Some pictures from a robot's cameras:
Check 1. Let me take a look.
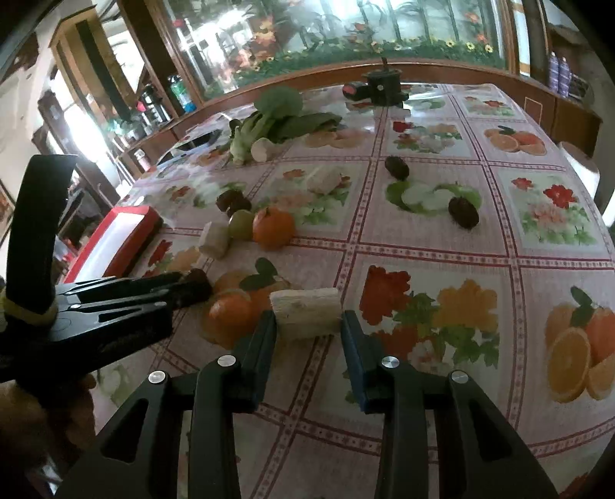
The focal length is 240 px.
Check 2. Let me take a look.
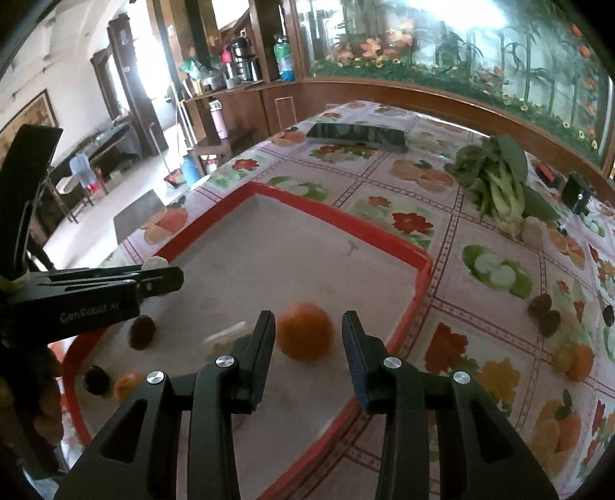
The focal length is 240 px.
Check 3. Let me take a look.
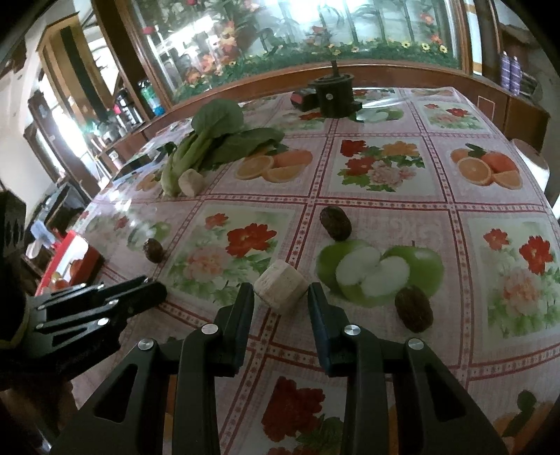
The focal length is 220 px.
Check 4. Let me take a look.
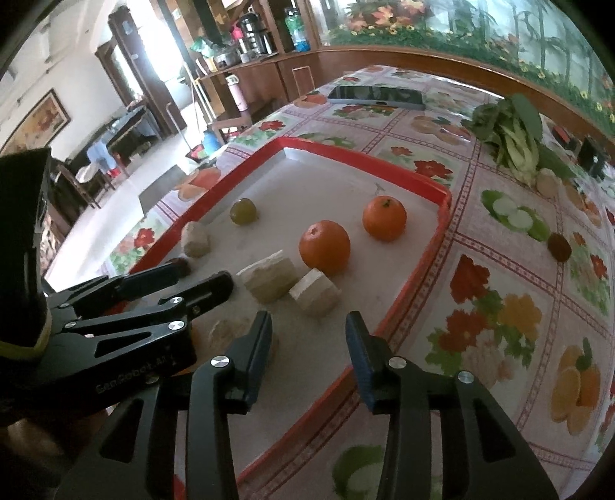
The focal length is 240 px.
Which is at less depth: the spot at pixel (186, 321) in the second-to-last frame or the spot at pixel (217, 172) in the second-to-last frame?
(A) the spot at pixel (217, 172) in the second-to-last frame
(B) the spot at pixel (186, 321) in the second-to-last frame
(B) the spot at pixel (186, 321) in the second-to-last frame
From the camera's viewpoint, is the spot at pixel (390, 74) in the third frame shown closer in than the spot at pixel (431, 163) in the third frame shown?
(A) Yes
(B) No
(B) No
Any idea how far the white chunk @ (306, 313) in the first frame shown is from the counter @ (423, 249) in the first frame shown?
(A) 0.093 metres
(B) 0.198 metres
(A) 0.093 metres
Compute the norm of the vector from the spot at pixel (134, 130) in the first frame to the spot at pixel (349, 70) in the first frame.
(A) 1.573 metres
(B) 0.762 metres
(A) 1.573 metres
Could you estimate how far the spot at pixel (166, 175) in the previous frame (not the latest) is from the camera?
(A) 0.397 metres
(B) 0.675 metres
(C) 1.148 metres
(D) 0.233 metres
(D) 0.233 metres
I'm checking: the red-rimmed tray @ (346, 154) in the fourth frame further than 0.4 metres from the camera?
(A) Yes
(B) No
(B) No
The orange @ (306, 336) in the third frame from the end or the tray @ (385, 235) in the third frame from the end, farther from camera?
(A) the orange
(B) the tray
(B) the tray
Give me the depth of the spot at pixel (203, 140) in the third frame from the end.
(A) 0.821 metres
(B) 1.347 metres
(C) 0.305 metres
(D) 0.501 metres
(B) 1.347 metres
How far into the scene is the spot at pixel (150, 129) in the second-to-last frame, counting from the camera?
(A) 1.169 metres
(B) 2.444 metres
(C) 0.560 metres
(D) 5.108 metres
(A) 1.169 metres
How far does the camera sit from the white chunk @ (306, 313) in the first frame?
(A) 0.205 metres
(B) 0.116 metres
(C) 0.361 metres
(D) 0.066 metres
(B) 0.116 metres
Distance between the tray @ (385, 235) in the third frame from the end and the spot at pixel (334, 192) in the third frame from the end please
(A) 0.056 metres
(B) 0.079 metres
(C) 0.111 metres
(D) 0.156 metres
(C) 0.111 metres
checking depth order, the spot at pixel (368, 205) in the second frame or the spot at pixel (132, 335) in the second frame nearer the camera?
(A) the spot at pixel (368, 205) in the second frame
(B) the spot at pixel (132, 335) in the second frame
(B) the spot at pixel (132, 335) in the second frame
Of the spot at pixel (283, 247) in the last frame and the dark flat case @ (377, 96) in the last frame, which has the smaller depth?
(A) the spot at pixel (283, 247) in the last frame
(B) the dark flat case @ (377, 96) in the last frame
(A) the spot at pixel (283, 247) in the last frame
